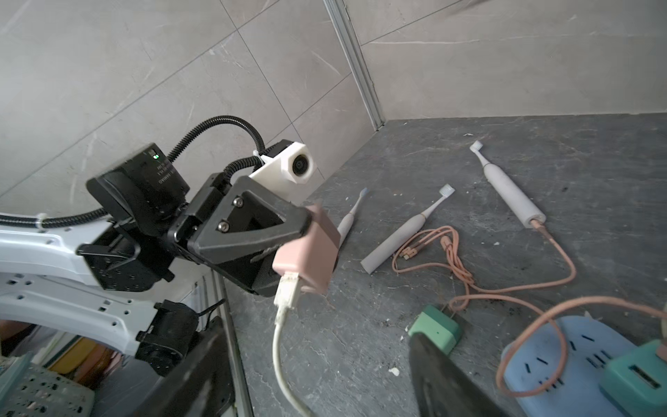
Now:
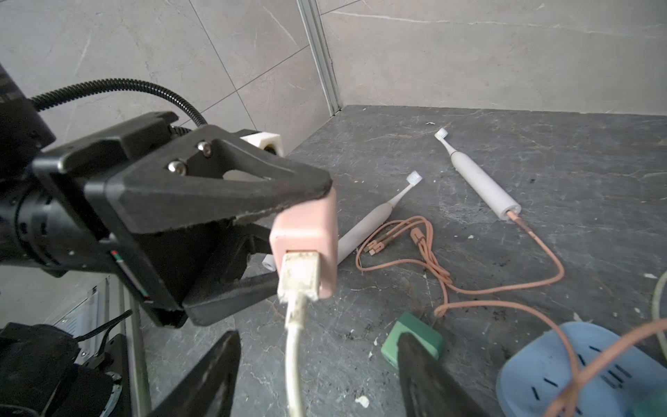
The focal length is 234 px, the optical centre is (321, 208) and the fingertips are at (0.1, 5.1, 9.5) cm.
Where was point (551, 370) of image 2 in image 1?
[544, 352]
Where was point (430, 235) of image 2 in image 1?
[456, 242]
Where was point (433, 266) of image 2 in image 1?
[457, 269]
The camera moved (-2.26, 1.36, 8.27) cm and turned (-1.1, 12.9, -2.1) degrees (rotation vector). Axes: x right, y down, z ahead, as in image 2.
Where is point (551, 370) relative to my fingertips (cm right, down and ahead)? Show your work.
Match in image 1: (544, 352)
Lens distortion: small
With the camera's turn undone = (544, 352) rotated by (1.1, -12.9, 2.1) degrees = (454, 330)
Parallax in x = 454 - 551 = -97 px
Pixels from centre = 454 - 321 = 133 px
Depth = (focal length × move right - pixels from centre × move ahead) / parallax = (234 × (-2.26) - 133 × 8.27) / (-97) = (-528.84 - 1099.91) / (-97) = -1628.75 / (-97) = 16.8 cm
Right of the camera ≈ 16.6 cm
Down from the camera ≈ 10.8 cm
From the fingertips = (right, down, depth) - fingertips = (16.6, 10.8, 16.8) - (0.1, 5.1, 9.5) = (16.5, 5.7, 7.3) cm
Would the fingertips close on that exact spot? no
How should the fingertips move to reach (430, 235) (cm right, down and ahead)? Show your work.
Match in image 1: (456, 242)
Lens distortion: small
With the camera's turn undone = (456, 242) rotated by (1.1, -12.9, 2.1) degrees = (392, 238)
Parallax in x = 392 - 430 = -38 px
Pixels from centre = 392 - 321 = 71 px
Depth = (focal length × move right - pixels from centre × move ahead) / parallax = (234 × (-2.26) - 71 × 8.27) / (-38) = (-528.84 - 587.17) / (-38) = -1116.01 / (-38) = 29.4 cm
Right of the camera ≈ 13.8 cm
Down from the camera ≈ 3.1 cm
From the fingertips = (right, down, depth) - fingertips = (13.8, 3.1, 29.4) - (0.1, 5.1, 9.5) = (13.7, -2.0, 19.9) cm
Would the fingertips close on that exact spot? no
